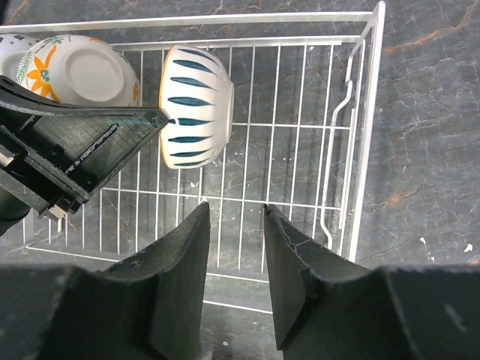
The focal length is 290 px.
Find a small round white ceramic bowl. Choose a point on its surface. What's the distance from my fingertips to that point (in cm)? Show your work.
Where the fingertips would meet: at (236, 214), depth ≈ 14.9 cm
Small round white ceramic bowl: at (197, 90), depth ≈ 22.8 cm
Forward = object depth - fingertip depth = 22.8 - 14.9 = 7.9 cm
Right of the fingertips ≈ -3.1 cm
Down from the fingertips ≈ -8.7 cm
Total distance = √(forward² + right² + down²) = √(7.9² + (-3.1)² + (-8.7)²) = 12.2 cm
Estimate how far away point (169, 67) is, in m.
0.23
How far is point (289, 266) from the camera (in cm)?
7.9
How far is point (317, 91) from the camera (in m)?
0.34
